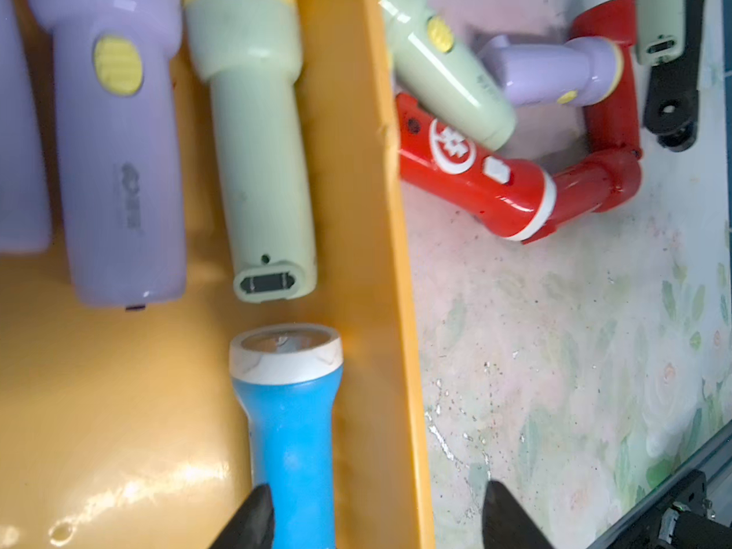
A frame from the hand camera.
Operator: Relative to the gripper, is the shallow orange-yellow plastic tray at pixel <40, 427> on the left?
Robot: yep
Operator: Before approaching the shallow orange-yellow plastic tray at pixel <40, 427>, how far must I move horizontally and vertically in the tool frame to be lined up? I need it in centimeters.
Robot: 12.5 cm to the left; 2.6 cm down
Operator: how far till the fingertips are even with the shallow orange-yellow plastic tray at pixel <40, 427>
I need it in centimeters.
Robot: approx. 4.1 cm
